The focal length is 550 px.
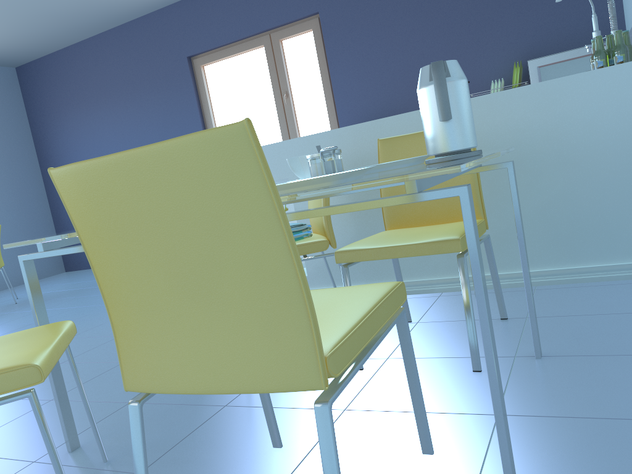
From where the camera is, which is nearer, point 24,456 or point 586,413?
point 586,413

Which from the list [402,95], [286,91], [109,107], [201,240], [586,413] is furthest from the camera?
[109,107]

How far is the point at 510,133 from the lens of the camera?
7.17ft

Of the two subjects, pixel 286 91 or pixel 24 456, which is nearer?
pixel 24 456

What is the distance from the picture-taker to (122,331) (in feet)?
2.83

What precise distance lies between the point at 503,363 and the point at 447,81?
0.80m

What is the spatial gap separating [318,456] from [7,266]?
598 cm

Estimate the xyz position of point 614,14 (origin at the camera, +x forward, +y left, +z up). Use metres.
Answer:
(2.89, -1.58, 1.18)

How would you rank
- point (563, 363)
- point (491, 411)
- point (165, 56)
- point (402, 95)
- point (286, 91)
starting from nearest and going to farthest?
point (491, 411) < point (563, 363) < point (402, 95) < point (286, 91) < point (165, 56)

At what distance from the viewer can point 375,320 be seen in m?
0.93

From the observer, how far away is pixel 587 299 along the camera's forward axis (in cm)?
195

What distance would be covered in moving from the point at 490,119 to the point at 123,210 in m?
1.80

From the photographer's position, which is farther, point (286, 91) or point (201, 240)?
point (286, 91)

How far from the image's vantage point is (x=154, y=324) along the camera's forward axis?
2.68ft

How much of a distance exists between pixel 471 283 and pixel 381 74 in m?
2.73

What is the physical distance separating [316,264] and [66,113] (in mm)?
4826

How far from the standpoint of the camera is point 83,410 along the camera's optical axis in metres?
1.80

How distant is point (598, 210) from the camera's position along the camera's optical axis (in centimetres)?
210

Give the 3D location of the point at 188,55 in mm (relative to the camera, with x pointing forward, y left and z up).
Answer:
(5391, 1255, 1784)

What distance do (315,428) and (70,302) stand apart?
11.3 feet

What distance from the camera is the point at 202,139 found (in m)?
0.67

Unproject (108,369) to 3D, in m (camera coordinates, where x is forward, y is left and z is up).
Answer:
(2.22, 0.84, -0.54)

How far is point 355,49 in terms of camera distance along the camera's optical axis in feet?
15.3
